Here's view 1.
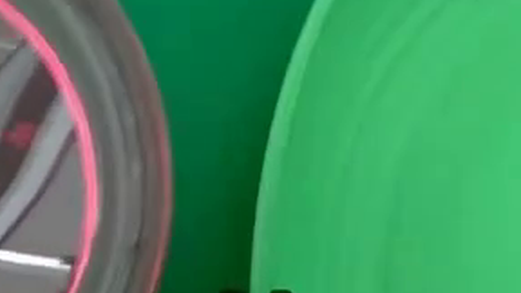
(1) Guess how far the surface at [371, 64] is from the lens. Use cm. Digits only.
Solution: 13.6
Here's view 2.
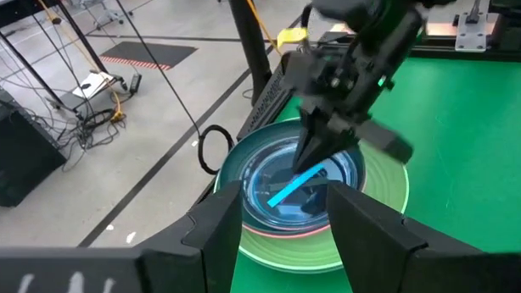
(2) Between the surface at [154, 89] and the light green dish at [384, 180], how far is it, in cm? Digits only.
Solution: 260.6
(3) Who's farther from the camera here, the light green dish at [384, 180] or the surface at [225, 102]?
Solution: surface at [225, 102]
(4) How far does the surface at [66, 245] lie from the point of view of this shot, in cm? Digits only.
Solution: 149.9
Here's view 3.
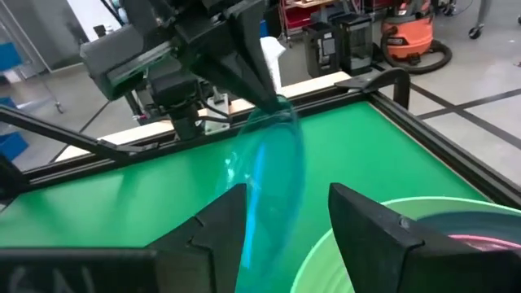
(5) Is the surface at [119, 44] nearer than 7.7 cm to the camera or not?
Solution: No.
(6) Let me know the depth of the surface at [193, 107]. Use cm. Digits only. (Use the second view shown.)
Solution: 225.5
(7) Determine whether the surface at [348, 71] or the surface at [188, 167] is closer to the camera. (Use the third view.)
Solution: surface at [188, 167]
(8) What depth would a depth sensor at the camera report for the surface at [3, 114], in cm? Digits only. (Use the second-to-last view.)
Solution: 167.9
